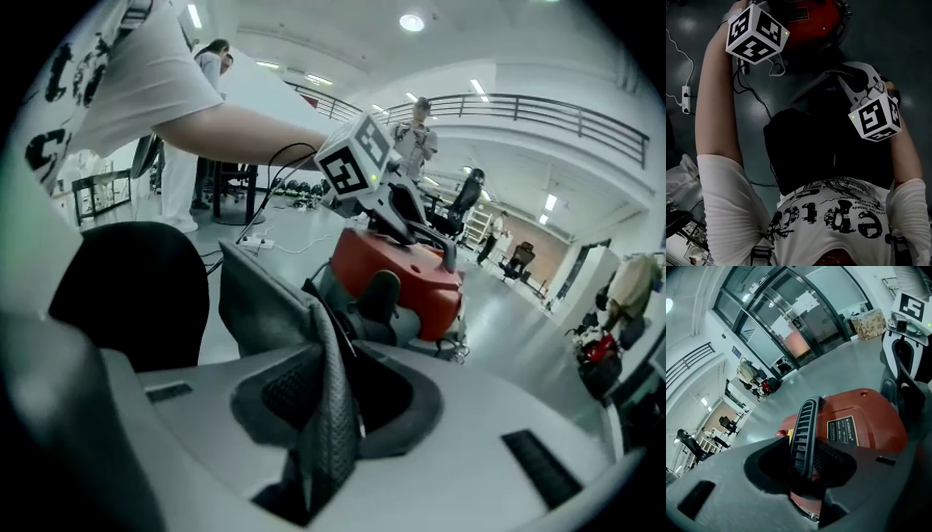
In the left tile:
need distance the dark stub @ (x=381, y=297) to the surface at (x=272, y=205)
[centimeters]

274.2 cm

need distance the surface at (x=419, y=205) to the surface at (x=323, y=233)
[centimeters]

146.0 cm

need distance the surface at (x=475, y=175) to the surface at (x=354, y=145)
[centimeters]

217.9 cm

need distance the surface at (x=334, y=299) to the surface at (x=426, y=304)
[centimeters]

12.2 cm

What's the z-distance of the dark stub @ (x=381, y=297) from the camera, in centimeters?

13.9 cm

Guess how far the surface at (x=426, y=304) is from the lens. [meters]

0.162 m

